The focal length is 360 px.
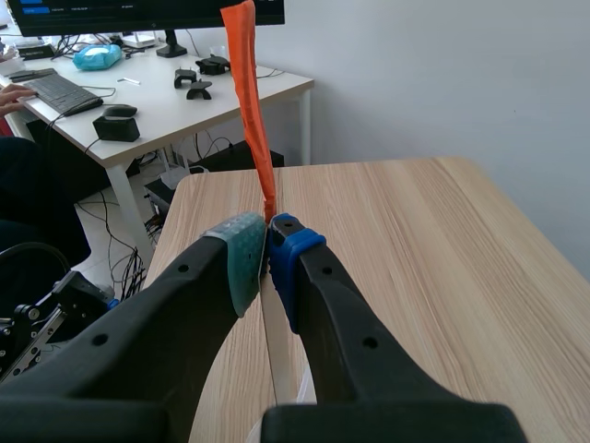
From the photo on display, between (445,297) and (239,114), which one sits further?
(239,114)

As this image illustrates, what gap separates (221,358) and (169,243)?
232 mm

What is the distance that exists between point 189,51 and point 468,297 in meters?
1.477

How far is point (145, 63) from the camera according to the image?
139.8 centimetres

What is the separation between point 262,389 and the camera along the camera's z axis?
381 mm

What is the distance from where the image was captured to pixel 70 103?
1021 millimetres

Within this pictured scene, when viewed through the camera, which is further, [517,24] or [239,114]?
[239,114]

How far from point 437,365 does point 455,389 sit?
3.1 centimetres

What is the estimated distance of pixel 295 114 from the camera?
126.1cm

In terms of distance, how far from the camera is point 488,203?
24.46 inches

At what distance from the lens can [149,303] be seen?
0.074 meters

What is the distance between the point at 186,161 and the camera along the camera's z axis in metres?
1.345

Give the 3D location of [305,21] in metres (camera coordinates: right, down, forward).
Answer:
(0.015, -0.606, 1.096)

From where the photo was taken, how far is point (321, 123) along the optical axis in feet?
4.141

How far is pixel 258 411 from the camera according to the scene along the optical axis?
1.192ft

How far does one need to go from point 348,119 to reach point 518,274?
0.801 m

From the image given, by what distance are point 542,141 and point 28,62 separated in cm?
190.5

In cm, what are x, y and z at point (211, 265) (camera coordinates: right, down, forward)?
(-2.3, 1.2, 9.3)

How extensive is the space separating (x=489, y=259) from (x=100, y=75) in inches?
54.80

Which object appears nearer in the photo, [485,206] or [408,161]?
[485,206]

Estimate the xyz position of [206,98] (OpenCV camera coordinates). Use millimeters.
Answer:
(-278, -356, 1056)

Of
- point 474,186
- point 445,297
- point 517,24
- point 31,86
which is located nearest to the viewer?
point 445,297

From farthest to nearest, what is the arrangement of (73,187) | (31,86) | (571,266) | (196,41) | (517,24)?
(73,187), (196,41), (31,86), (517,24), (571,266)
